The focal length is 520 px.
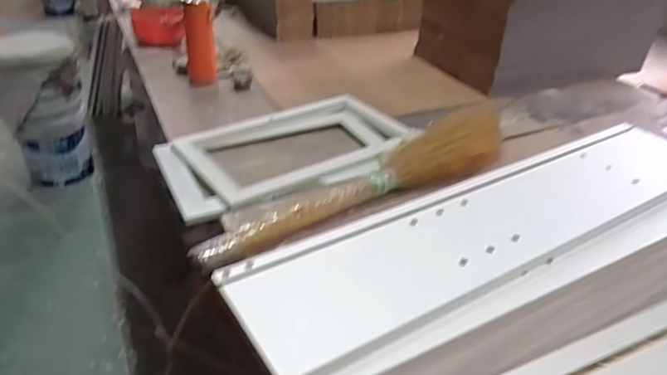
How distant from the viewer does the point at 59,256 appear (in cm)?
167.2

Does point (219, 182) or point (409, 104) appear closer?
point (219, 182)

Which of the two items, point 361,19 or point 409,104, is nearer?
point 409,104

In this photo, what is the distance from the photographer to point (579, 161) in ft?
1.894

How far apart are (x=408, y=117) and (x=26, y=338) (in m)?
1.285

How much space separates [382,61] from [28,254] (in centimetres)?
123.5

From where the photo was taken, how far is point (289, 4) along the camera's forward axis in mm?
1551

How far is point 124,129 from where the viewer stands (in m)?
2.558

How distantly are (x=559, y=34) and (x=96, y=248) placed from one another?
1.619m

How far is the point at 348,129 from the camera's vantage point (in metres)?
1.066

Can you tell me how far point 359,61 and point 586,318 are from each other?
1.110m

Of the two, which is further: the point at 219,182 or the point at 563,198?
the point at 219,182

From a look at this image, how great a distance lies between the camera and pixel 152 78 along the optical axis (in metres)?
1.259

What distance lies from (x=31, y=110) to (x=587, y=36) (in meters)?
1.889

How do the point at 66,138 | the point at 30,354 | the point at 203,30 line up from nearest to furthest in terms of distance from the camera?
1. the point at 203,30
2. the point at 30,354
3. the point at 66,138

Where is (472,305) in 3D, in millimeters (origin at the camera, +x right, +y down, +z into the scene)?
(110, 93, 408)

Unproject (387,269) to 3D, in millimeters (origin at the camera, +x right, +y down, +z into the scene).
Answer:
(45, 68, 428)

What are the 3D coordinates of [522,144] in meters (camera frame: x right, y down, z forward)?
(0.403, -0.091, 1.103)

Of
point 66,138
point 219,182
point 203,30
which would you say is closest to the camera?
point 219,182

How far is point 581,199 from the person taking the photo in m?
0.519

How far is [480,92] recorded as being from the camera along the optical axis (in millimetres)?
1267

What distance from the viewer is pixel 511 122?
1.150 meters

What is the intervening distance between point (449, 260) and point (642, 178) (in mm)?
264
